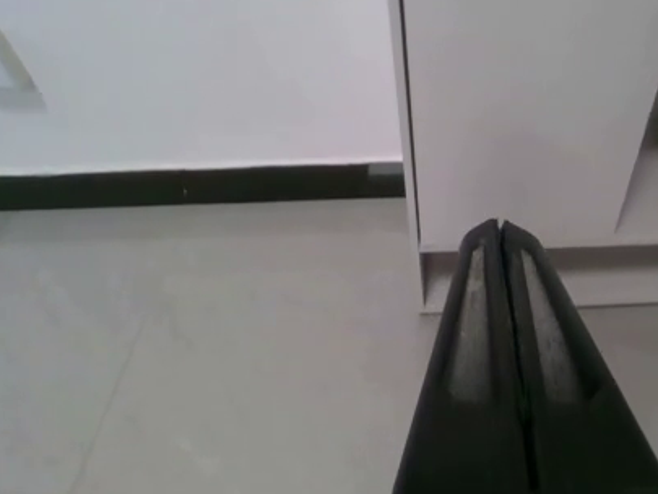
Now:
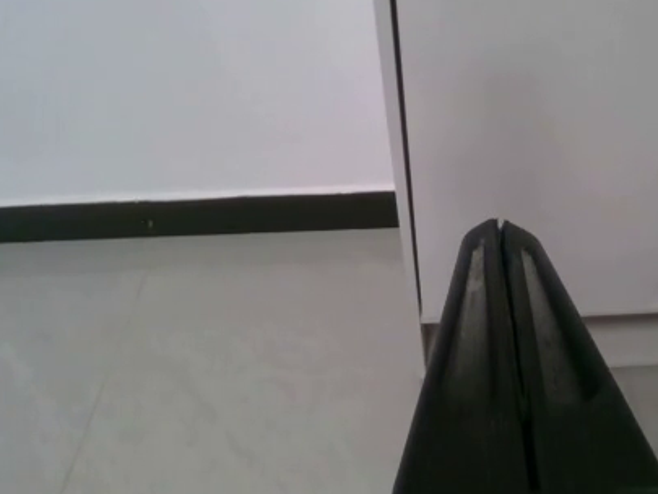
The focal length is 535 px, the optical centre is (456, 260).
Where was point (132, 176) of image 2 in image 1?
[173, 147]
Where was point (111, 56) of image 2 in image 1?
[166, 38]
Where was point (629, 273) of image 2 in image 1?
[593, 202]
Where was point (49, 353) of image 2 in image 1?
[99, 296]
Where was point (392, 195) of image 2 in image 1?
[400, 167]
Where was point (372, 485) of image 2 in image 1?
[381, 396]
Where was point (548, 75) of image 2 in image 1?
[517, 21]
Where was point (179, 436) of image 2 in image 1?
[213, 360]
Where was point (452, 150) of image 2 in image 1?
[447, 83]
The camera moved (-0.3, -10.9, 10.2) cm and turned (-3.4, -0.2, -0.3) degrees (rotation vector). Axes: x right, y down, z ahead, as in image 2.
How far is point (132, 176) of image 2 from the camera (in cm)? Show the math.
Match in image 1: (173, 147)
Lens distortion: small
Without the rotation = (173, 147) rotated by (3.4, 0.2, 0.3) degrees = (172, 112)
Parallax in y = 112 - 176 = -64 px
Pixels from centre = 112 - 260 = -148 px
Depth = (focal length × move down - pixels from centre × move ahead) / parallax = (535 × (-10.9) - (-148) × 10.2) / (-64) = (-5831.5 - (-1509.6)) / (-64) = -4321.9 / (-64) = 67.5 cm
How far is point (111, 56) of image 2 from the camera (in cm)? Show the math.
Match in image 1: (166, 38)
Lens distortion: small
Without the rotation = (166, 38) rotated by (3.4, 0.2, 0.3) degrees = (162, -1)
Parallax in y = -1 - 56 = -57 px
Pixels from centre = -1 - 260 = -261 px
Depth = (focal length × move down - pixels from centre × move ahead) / parallax = (535 × (-10.9) - (-261) × 10.2) / (-57) = (-5831.5 - (-2662.2)) / (-57) = -3169.3 / (-57) = 55.6 cm
